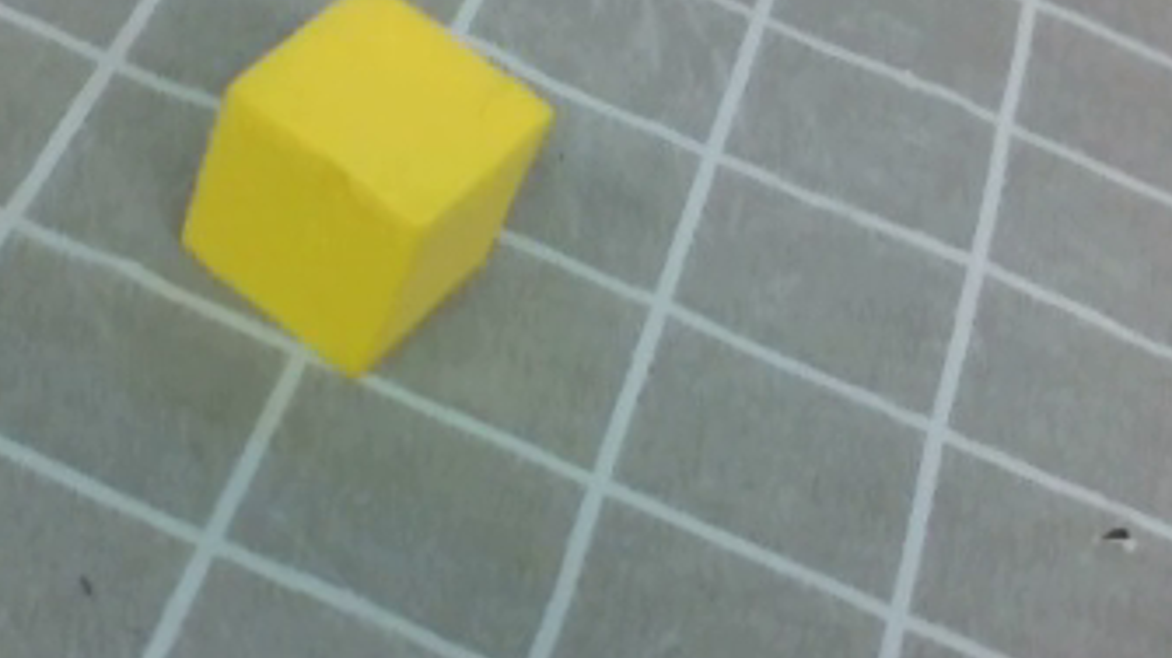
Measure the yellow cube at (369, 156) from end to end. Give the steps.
Real span ≈ 4.9 cm
Opposite edges: (257, 307), (456, 41)
Span in pixels = √((456 − 257)² + (307 − 41)²) = 332 px
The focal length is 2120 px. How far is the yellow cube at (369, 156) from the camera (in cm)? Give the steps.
Distance = focal length × real span / span in pixels = 2120 × 4.9 / 332 = 31.3 cm
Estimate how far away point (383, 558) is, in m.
0.299
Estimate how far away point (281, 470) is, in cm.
30.3
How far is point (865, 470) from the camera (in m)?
0.332
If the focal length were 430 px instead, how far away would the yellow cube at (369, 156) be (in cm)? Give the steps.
Distance = focal length × real span / span in pixels = 430 × 4.9 / 332 = 6.3 cm
